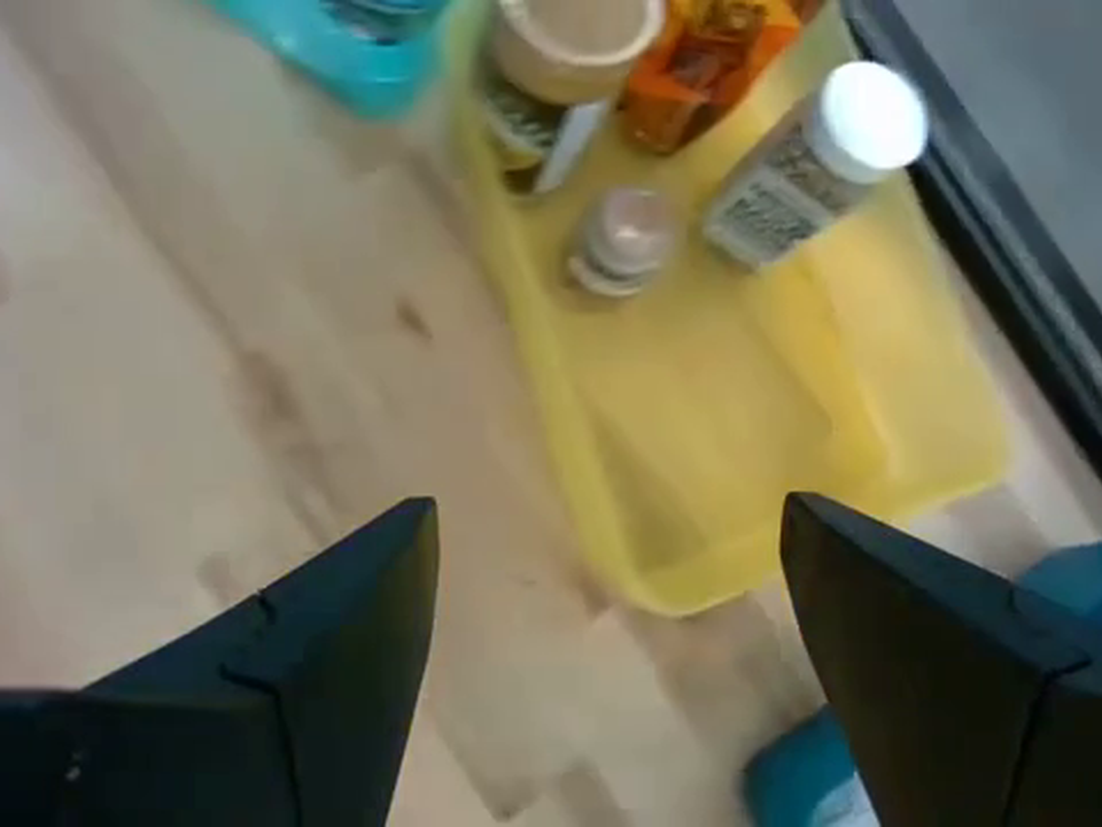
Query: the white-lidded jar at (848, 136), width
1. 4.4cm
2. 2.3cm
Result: 1.
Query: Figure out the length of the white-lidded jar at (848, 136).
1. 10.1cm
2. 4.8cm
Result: 1.
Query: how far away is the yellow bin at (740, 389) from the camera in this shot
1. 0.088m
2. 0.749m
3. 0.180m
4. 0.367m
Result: 4.
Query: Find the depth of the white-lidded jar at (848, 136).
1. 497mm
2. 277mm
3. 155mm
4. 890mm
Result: 2.
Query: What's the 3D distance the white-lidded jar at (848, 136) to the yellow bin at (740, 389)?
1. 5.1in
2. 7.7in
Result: 1.
